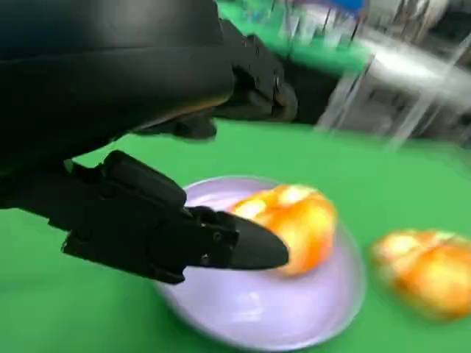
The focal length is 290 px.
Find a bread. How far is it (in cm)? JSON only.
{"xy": [297, 220], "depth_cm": 28.7}
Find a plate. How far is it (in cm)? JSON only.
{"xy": [309, 323], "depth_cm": 23.8}
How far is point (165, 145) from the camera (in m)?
0.423
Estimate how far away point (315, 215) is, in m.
0.294
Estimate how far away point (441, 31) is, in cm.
266.7
